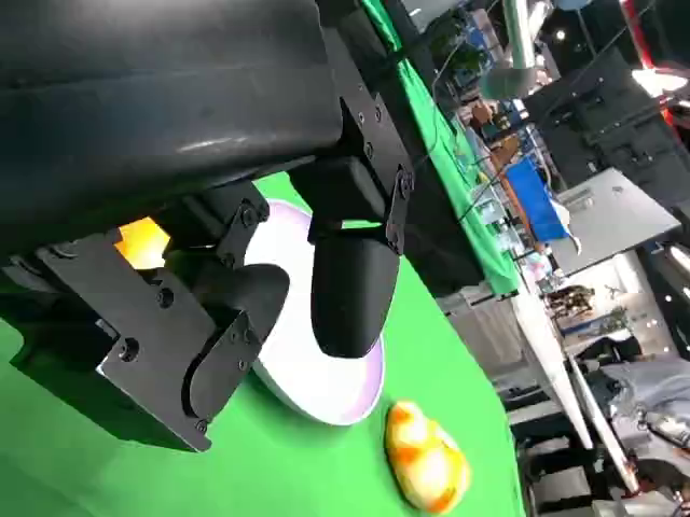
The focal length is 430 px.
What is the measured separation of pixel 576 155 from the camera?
2415 millimetres

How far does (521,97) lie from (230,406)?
1715 millimetres

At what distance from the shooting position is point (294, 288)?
0.38 meters

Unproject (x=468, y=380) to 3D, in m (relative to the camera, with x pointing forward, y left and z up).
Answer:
(0.686, -0.190, -0.196)

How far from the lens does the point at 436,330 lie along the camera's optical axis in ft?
2.19

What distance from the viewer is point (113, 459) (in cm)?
19.2

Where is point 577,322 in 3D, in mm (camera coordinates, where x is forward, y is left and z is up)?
(3857, -2069, -574)

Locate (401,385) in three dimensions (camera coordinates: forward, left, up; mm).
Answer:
(476, -57, -141)

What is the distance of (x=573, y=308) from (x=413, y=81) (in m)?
3.46

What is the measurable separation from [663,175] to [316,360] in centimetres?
252.2

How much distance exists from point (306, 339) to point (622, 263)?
4.03m

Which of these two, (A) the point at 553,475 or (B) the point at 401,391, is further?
(A) the point at 553,475

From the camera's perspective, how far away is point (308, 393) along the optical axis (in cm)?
32.5

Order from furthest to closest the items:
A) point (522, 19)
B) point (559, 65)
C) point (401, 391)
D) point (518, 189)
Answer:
point (559, 65) → point (522, 19) → point (518, 189) → point (401, 391)

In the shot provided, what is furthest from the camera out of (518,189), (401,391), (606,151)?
(606,151)

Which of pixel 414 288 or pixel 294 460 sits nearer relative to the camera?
pixel 294 460

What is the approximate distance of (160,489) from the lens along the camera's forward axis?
0.667 ft

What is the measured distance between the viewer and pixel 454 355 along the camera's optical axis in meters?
0.68

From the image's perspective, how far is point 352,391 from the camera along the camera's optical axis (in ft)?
1.21

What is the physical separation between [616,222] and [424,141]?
89.3 centimetres

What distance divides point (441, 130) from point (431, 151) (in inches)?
4.85

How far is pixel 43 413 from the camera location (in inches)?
7.00

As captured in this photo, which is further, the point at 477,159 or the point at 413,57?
the point at 477,159
